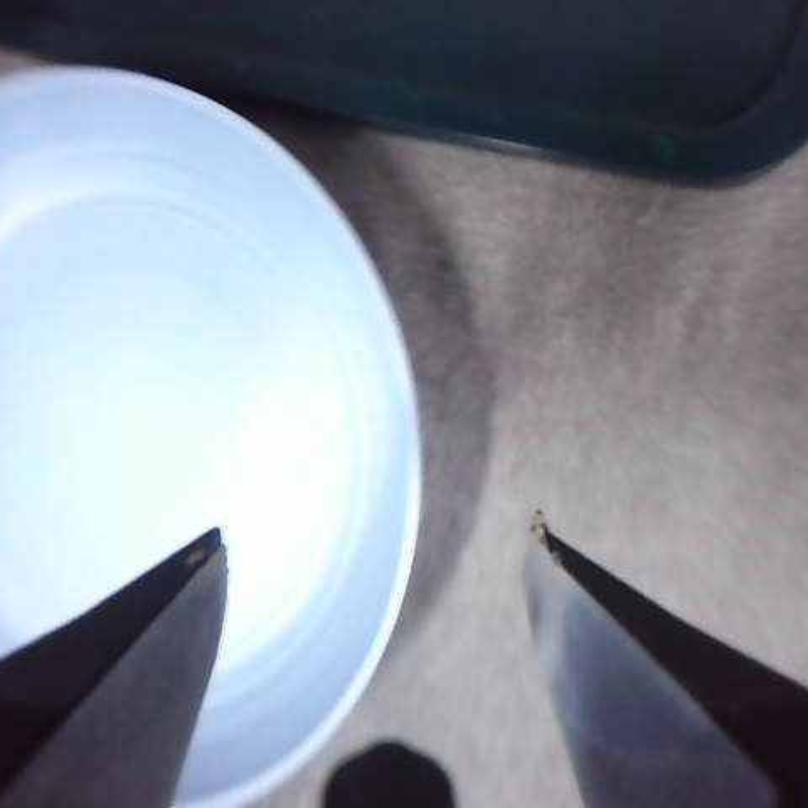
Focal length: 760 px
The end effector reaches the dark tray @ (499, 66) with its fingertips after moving one inch right, three inches up and four inches forward.
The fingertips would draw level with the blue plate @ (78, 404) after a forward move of four inches.
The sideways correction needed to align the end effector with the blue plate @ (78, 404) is four inches left.
